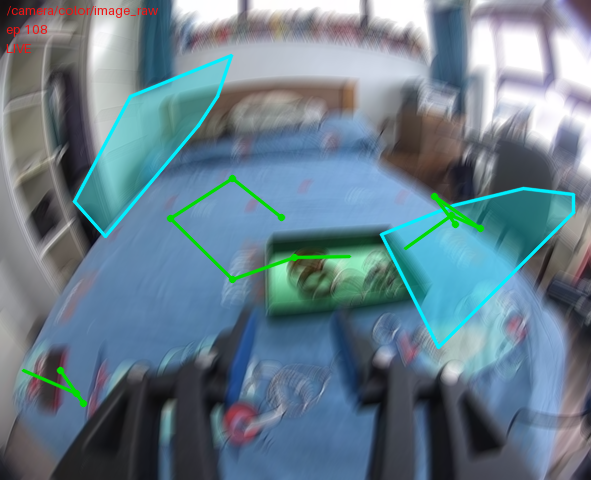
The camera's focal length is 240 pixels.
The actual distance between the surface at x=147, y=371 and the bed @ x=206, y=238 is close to 594 mm.
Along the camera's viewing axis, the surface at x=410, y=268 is 454 mm out.
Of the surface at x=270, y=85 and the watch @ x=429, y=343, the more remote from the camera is the surface at x=270, y=85.
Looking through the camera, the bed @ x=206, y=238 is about 621 mm away.
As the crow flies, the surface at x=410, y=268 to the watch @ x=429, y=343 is 173 mm.
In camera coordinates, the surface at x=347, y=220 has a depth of 688 mm.
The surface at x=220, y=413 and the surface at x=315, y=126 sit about 1527 mm from each other.
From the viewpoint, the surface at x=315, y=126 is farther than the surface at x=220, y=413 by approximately 1145 mm.
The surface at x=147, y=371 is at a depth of 62 mm.
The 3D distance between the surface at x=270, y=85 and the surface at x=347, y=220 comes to 1463 mm.
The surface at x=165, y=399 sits 60 mm from the camera.
